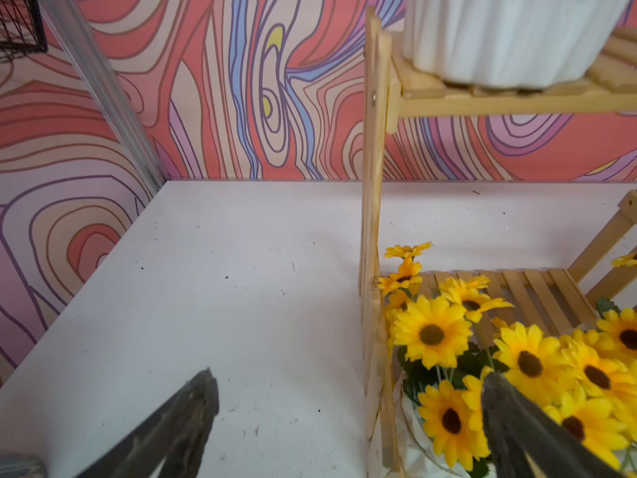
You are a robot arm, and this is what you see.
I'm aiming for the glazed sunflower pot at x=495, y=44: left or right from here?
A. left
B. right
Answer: B.
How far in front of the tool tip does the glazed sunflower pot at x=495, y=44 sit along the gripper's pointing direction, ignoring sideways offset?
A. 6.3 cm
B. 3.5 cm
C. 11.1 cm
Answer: A.
